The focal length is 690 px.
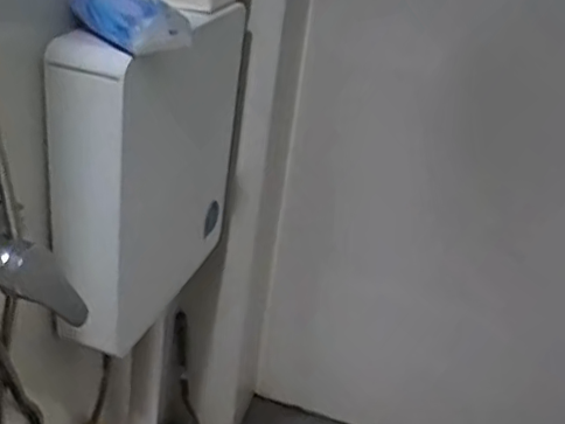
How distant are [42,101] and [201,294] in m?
0.67

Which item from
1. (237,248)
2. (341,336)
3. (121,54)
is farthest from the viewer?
(341,336)

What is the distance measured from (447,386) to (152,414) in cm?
74.7

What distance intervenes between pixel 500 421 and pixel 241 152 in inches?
37.03

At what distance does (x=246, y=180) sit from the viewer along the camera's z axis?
122.0 cm

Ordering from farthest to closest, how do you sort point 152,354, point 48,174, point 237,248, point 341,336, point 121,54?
point 341,336 → point 237,248 → point 152,354 → point 48,174 → point 121,54

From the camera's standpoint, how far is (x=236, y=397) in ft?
4.88

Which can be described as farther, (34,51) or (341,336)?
(341,336)

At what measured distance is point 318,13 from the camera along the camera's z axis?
1.75 meters

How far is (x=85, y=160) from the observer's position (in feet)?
2.53

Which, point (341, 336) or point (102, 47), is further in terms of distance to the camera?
point (341, 336)

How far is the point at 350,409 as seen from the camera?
163.7 cm

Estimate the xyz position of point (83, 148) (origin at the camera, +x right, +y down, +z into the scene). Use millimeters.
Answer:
(-221, -70, 766)

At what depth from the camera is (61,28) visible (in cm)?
74.1

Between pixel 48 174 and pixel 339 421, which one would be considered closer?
pixel 48 174

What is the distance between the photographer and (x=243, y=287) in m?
1.38

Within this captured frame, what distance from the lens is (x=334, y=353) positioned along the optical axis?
159.0cm

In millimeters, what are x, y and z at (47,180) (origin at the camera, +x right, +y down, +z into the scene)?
(-270, -36, 794)

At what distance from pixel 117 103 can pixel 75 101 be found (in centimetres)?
5.1

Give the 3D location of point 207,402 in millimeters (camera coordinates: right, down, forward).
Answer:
(-158, 398, 1459)

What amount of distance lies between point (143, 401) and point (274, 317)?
0.44 metres

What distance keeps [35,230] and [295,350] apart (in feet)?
2.87

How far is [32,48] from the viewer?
28.62 inches
